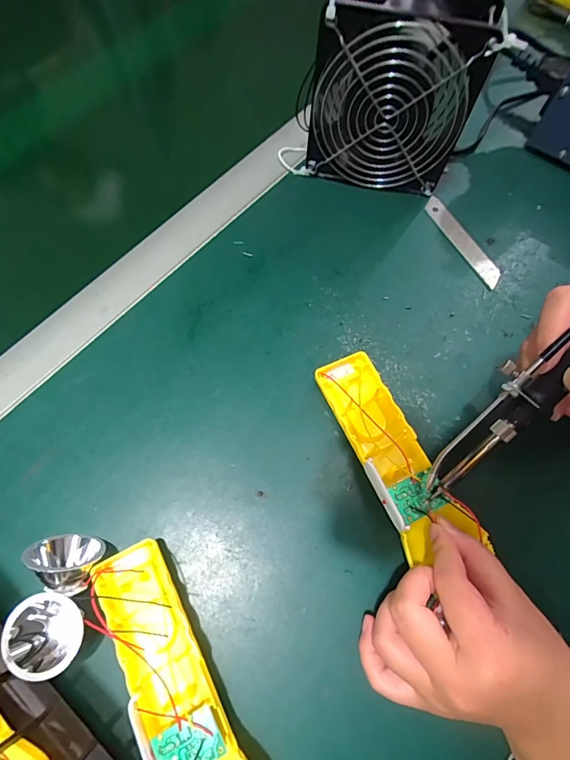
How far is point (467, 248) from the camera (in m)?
0.344
